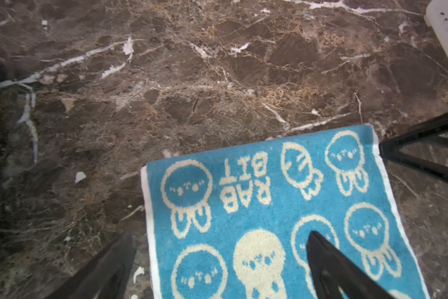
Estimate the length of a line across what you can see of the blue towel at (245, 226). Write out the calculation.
Physical span ≈ 26.4 cm
Opposite edges: (147, 236), (397, 211)
Span in the image = √((397 - 147)² + (236 - 211)²) = 251 px
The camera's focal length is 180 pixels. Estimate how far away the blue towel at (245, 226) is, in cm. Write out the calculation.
Distance from the camera = focal length · physical span / span in the image = 180 · 26.4 / 251 = 18.9 cm
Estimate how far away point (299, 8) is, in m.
0.250
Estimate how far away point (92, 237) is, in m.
0.165
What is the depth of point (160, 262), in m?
0.160
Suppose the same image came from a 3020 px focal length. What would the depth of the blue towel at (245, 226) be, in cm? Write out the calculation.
Distance from the camera = focal length · physical span / span in the image = 3020 · 26.4 / 251 = 317.6 cm
